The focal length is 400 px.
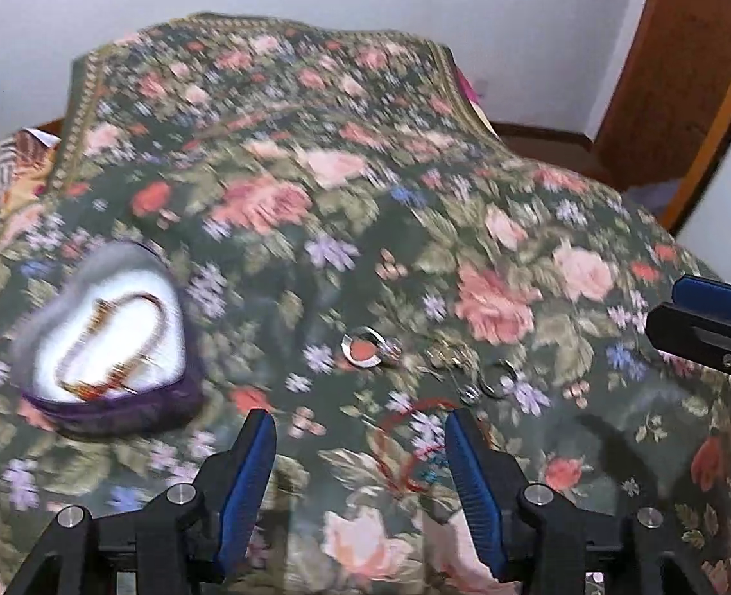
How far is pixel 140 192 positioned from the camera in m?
0.230

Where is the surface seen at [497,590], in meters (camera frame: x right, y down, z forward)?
(0.056, 0.122, 0.125)

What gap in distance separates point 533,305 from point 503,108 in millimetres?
1870

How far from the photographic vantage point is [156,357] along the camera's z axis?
0.150 metres

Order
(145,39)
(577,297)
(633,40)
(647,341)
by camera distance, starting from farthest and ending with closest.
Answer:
1. (633,40)
2. (145,39)
3. (577,297)
4. (647,341)

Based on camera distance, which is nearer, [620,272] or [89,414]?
[89,414]

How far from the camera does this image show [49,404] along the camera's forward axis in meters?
0.121

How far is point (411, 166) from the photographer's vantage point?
0.303 m

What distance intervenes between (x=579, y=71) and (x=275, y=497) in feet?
7.444

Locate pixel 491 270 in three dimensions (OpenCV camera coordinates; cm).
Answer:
(8.2, -1.8, 24.8)

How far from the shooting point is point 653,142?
143.2 cm

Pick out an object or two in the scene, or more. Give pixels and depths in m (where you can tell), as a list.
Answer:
- gold chain (117, 349)
- floral bedspread (425, 227): 0.249 m

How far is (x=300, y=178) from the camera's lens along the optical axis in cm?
26.0

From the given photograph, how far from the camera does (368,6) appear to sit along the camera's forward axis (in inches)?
46.77

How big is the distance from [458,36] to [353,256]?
5.326ft

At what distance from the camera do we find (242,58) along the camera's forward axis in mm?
580

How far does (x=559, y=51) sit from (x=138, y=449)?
84.27 inches

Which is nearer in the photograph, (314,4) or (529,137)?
(314,4)
